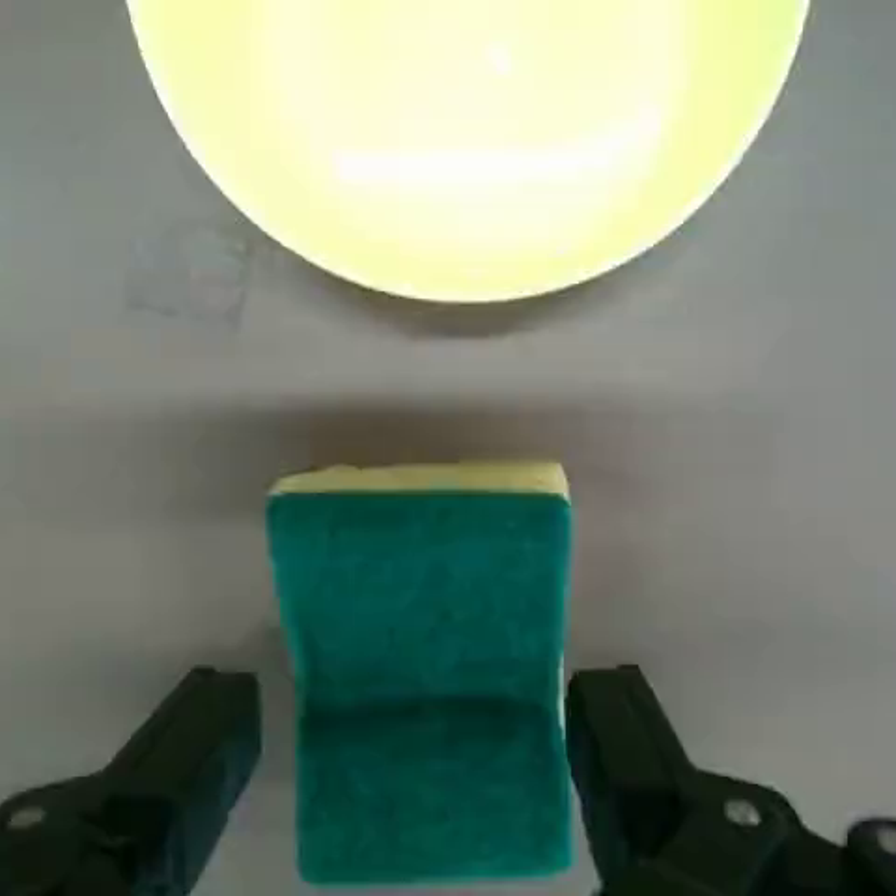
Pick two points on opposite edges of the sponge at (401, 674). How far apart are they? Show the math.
Physical span ≈ 6.1 cm
Opposite edges: (296, 678), (561, 668)
Span in the image = √((561 - 296)² + (678 - 668)²) = 265 px
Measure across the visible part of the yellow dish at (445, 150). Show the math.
Physical span ≈ 9.8 cm
Opposite edges: (191, 151), (743, 151)
Span in the image = 743 - 191 = 552 px
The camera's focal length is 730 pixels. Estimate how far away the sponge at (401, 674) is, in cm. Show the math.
Distance from the camera = focal length × physical span / span in the image = 730 × 6.1 / 265 = 16.8 cm
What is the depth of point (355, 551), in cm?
15.9
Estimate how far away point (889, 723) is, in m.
0.200
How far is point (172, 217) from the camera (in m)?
0.175
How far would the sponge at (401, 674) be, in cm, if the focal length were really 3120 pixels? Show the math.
Distance from the camera = focal length × physical span / span in the image = 3120 × 6.1 / 265 = 71.8 cm
